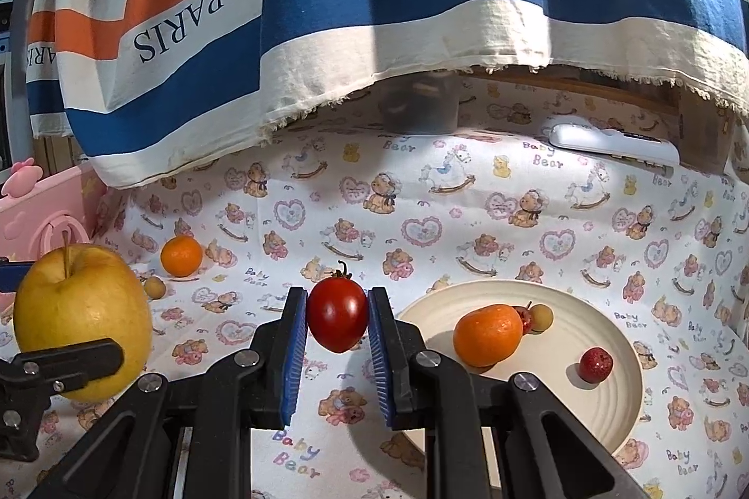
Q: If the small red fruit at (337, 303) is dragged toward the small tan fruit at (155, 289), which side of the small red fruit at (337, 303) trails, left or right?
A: right
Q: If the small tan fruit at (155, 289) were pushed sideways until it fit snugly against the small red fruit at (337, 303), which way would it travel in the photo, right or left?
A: right
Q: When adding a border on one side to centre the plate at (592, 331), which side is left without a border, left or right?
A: left
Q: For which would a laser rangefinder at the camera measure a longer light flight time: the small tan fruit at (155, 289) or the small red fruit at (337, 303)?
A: the small tan fruit
